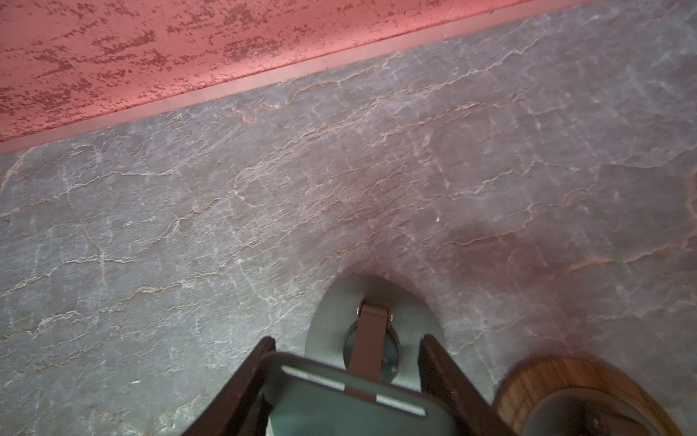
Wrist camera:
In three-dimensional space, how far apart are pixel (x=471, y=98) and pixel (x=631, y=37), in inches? 4.9 inches
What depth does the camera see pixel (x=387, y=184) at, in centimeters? 18.3 centimeters
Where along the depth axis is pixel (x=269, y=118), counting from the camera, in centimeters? 21.4 centimeters
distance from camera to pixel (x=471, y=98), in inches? 7.5 inches
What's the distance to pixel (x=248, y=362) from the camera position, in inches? 3.1 inches
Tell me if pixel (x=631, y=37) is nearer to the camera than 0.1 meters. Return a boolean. false
